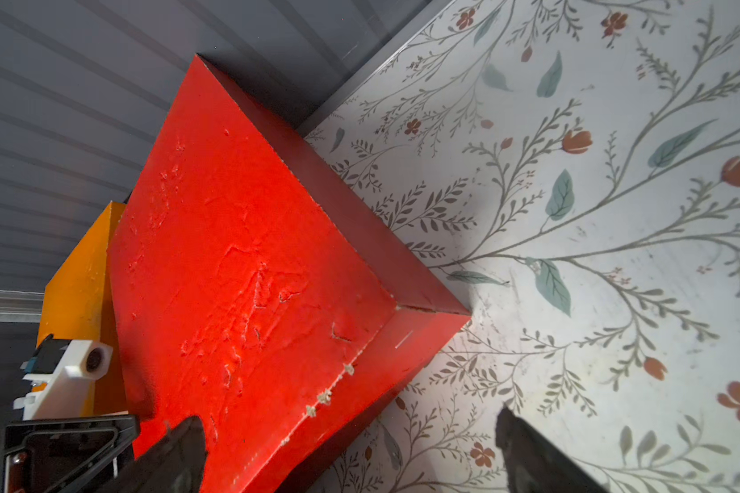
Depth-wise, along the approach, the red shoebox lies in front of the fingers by 0.071 metres.
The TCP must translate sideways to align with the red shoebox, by 0.041 metres left.
